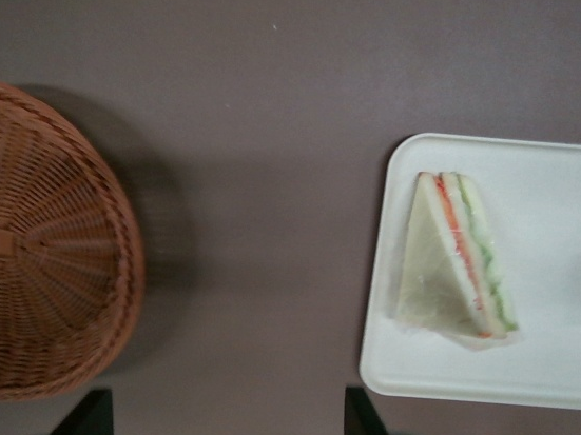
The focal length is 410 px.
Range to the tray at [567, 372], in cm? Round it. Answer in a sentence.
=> Looking through the camera, the tray at [567, 372] is about 42cm away.
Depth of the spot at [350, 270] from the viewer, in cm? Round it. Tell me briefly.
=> The camera is separated from the spot at [350, 270] by 40cm.
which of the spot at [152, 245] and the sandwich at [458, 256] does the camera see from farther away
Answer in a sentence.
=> Checking the spot at [152, 245] against the sandwich at [458, 256], the farther from the camera turns out to be the spot at [152, 245].
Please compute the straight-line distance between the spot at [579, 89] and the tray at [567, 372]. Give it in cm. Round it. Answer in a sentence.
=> Taking depth into account, the spot at [579, 89] and the tray at [567, 372] are 28cm apart.
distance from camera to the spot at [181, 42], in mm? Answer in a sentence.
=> The camera sees the spot at [181, 42] at a depth of 357mm.
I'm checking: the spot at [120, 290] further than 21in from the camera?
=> No.
